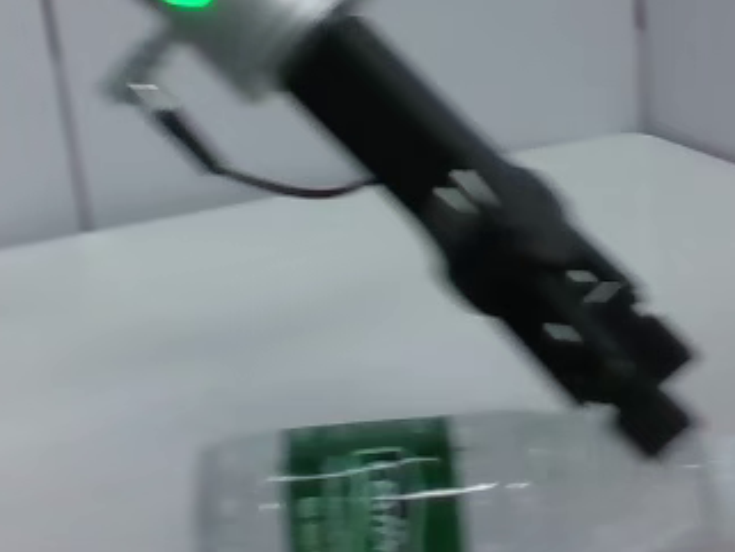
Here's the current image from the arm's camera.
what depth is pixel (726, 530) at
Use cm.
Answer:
44.2
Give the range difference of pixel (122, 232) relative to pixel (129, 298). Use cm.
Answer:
11.9
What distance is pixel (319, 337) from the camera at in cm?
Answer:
67.0
